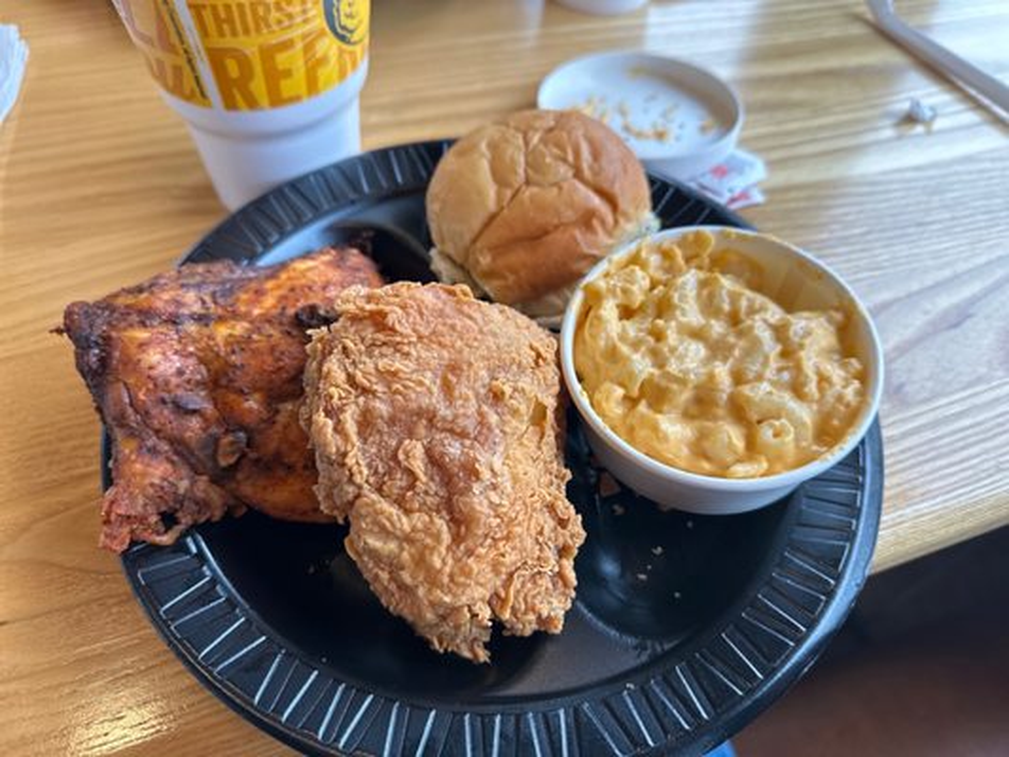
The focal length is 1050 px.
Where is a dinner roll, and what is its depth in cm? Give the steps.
Location: (534, 207)
Endpoints: (432, 254), (637, 159)
Span in the image = sqrt((637 - 432)^2 + (254 - 159)^2) = 226 px
Real span: about 8.1 cm
Distance from the camera = focal length * real span / span in the image = 1050 * 8.1 / 226 = 37.6 cm
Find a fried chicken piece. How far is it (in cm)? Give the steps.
Location: (445, 458)
Endpoints: (389, 288), (487, 659)
Span in the image = sqrt((487 - 389)^2 + (659 - 288)^2) = 384 px
Real span: about 10.8 cm
Distance from the camera = focal length * real span / span in the image = 1050 * 10.8 / 384 = 29.5 cm
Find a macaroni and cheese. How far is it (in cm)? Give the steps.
Location: (714, 364)
Endpoints: (585, 303), (850, 428)
Span in the image = sqrt((850 - 585)^2 + (428 - 303)^2) = 293 px
Real span: about 9.2 cm
Distance from the camera = focal length * real span / span in the image = 1050 * 9.2 / 293 = 33.0 cm
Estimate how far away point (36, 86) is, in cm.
47.3
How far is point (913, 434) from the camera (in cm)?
36.8
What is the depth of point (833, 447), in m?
0.315
